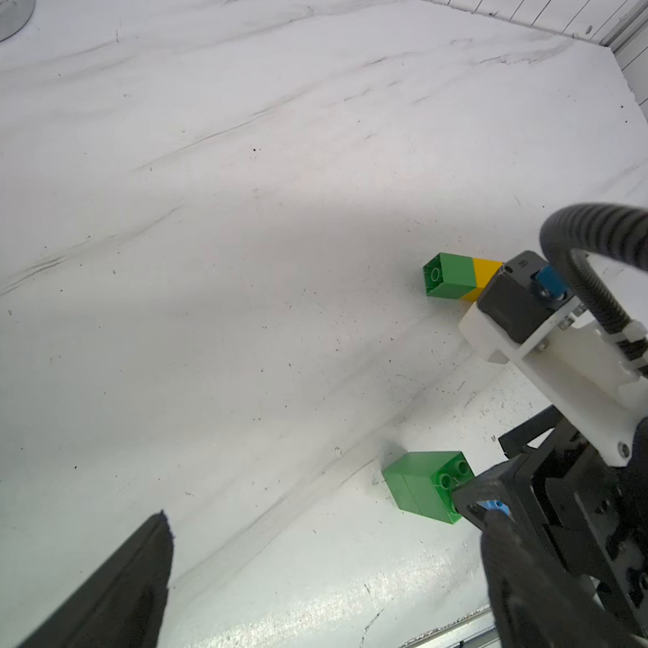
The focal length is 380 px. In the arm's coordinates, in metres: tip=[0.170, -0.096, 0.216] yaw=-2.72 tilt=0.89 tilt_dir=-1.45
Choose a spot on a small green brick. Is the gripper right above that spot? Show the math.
Small green brick: pixel (422, 478)
Where the gripper would land: (218, 490)
Error right in the picture ~ 0.134 m
Error up in the picture ~ 0.007 m
Picture right, in the arm's axes = (cos(yaw), sin(yaw)) = (cos(-2.72), sin(-2.72)) = (-0.912, -0.409)
Picture up, in the arm's axes = (-sin(yaw), cos(yaw)) = (0.409, -0.912)
Move = error right * picture right + error up * picture up = 0.134 * (-0.912, -0.409) + 0.007 * (0.409, -0.912) = (-0.119, -0.061) m
New position = tip + move = (0.170, -0.096) + (-0.119, -0.061) = (0.051, -0.157) m
Distance to move = sqrt((-0.119)**2 + (-0.061)**2) = 0.134 m
Lined up (within 0.02 m)? 0.134 >= 0.02, so no
